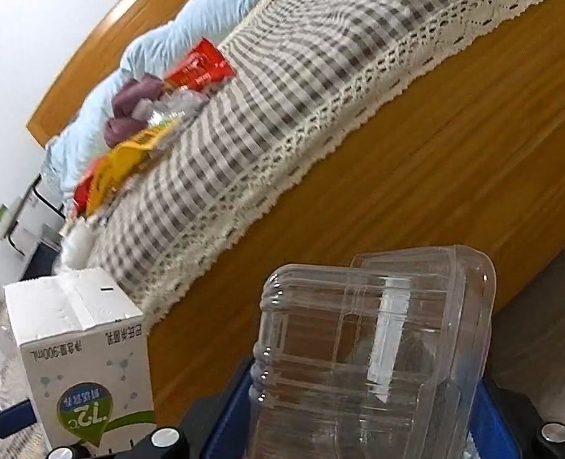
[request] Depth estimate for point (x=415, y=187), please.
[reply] I'd say 31.2 cm.
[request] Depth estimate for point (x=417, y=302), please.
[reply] I'd say 9.8 cm.
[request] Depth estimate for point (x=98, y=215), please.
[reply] I'd say 43.9 cm.
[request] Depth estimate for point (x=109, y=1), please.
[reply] I'd say 182.2 cm.
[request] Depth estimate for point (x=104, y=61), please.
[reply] I'd say 193.6 cm.
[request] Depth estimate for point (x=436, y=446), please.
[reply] I'd say 8.7 cm.
